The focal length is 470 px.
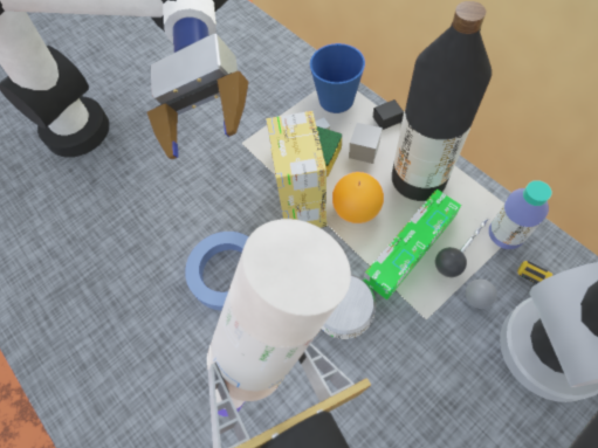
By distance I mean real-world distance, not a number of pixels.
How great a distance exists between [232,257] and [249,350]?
44.1 cm

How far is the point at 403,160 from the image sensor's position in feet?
2.209

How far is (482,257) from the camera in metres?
0.683

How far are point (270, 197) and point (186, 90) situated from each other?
9.43 inches

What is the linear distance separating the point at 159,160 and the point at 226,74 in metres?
0.297

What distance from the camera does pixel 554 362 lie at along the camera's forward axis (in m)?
0.559

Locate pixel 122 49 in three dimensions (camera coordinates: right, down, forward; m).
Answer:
(-0.353, -0.349, 0.930)

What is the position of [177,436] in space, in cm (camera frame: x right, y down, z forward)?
(-15.5, 27.1, 59.8)

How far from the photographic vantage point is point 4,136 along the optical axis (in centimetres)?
84.4

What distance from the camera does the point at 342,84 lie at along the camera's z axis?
742 mm

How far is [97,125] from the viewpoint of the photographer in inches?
31.47

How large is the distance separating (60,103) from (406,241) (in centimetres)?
56.9

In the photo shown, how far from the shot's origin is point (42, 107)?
70.4cm

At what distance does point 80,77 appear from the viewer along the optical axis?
733 mm

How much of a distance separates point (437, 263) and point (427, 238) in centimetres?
3.8

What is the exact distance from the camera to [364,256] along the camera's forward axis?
0.694 meters

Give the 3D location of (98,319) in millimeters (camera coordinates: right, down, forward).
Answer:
(-289, 138, 675)

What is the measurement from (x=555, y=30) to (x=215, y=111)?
2.153 feet
